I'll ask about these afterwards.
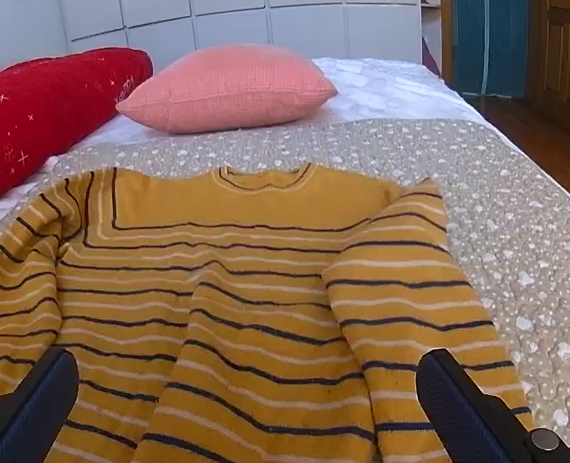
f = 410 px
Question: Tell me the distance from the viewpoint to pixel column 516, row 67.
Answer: Depth: 282 centimeters.

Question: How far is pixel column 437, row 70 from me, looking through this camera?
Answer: Looks like 256 centimeters.

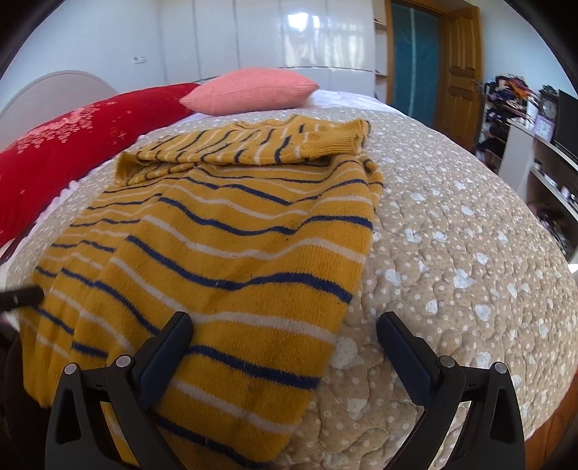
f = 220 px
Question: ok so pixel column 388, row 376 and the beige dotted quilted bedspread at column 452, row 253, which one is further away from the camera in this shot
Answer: That's the beige dotted quilted bedspread at column 452, row 253.

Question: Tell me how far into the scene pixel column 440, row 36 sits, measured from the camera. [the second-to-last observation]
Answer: It's 251 centimeters away.

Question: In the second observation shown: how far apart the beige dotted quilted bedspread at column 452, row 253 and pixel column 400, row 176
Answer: That's roughly 12 centimeters.

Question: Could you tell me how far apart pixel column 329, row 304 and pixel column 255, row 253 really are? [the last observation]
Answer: They're about 5 centimeters apart.

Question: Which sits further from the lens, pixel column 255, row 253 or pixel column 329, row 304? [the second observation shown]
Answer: Pixel column 255, row 253 is more distant.

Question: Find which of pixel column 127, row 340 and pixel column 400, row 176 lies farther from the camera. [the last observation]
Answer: Pixel column 400, row 176, it's more distant.

